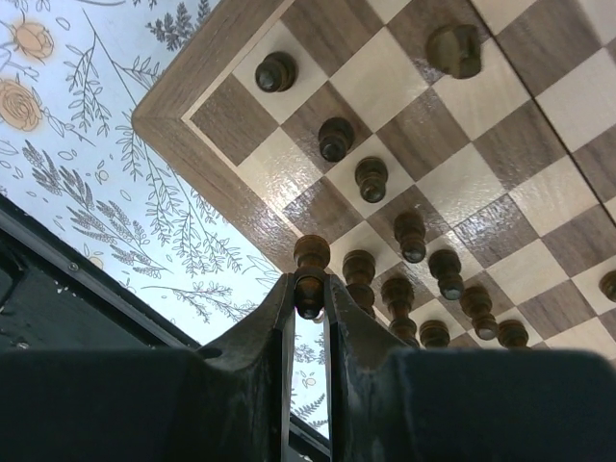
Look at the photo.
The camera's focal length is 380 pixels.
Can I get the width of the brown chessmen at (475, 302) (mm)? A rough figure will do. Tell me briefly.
13 millimetres, roughly.
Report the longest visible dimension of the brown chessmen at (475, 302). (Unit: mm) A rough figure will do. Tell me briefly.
About 29 millimetres.
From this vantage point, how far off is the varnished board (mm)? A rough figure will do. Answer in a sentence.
The camera is 167 millimetres from the varnished board.
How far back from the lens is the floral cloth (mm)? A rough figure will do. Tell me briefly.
193 millimetres.
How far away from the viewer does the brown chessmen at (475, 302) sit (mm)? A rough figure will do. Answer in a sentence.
The brown chessmen at (475, 302) sits about 194 millimetres away.
